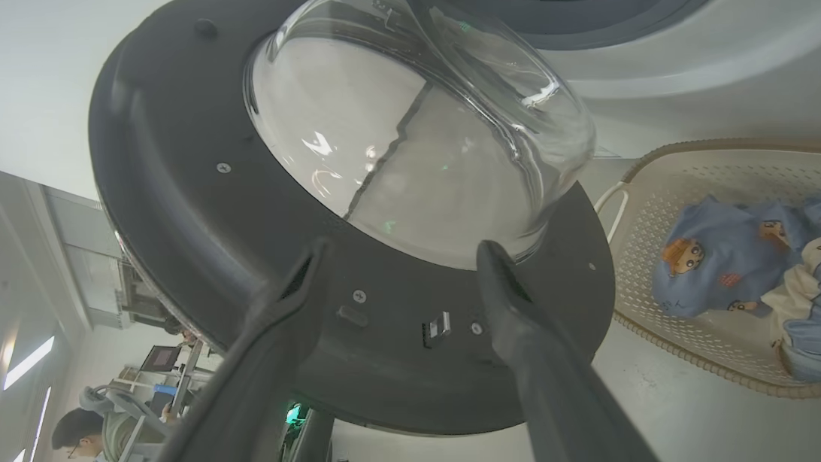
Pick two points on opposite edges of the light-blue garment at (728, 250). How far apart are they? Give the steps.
Real size ≈ 13.4 cm
Endpoints: (700, 313), (747, 211)
Size in the image = √((747 − 700)² + (313 − 211)²) = 112 px
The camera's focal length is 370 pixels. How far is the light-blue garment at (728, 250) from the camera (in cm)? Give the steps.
Depth = focal length × real size / size in the image = 370 × 13.4 / 112 = 44.3 cm
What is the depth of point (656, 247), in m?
0.520
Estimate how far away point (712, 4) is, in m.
0.279
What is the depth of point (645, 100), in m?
0.422
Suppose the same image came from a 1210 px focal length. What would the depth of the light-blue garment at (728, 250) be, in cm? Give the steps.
Depth = focal length × real size / size in the image = 1210 × 13.4 / 112 = 144.8 cm
